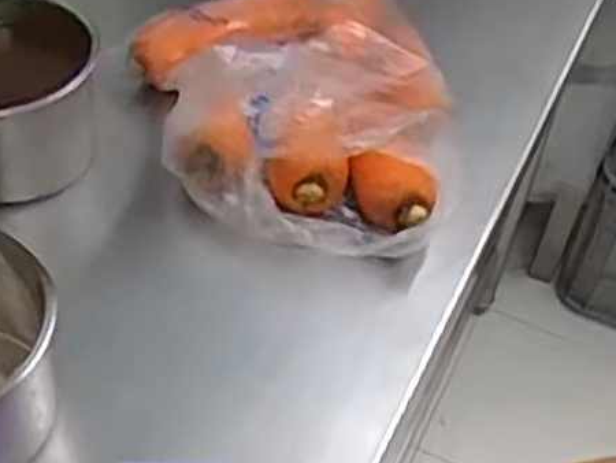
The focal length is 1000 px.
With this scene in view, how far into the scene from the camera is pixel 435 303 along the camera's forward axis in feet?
2.05

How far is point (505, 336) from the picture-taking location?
1614 millimetres

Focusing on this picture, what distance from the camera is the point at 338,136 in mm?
567

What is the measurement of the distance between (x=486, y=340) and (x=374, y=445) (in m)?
1.09

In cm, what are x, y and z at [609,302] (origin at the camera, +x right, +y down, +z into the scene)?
(46.9, 11.0, 157.3)

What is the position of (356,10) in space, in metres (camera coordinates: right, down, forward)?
(0.032, -0.144, 0.659)

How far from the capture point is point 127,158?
66.0 centimetres

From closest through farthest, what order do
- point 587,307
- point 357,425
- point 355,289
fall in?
point 357,425 < point 355,289 < point 587,307

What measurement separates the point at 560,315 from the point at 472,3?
2.039 ft

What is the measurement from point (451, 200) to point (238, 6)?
0.19 m

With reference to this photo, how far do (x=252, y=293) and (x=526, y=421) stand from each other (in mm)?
1120

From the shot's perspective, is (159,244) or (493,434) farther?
(493,434)

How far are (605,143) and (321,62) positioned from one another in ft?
3.01

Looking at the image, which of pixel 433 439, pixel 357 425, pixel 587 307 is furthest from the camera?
pixel 587 307

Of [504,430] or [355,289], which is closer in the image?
[355,289]

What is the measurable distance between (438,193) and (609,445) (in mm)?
1098

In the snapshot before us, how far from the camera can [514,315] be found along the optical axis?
1613 millimetres

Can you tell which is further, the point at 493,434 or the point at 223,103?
the point at 493,434

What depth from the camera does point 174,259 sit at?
1.989 ft

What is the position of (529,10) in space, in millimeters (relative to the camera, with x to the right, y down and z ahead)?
(269, -269, 1233)

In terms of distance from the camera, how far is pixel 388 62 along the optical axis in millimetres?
651

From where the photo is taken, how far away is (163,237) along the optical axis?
61.8 centimetres

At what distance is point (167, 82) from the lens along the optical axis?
67.2 centimetres
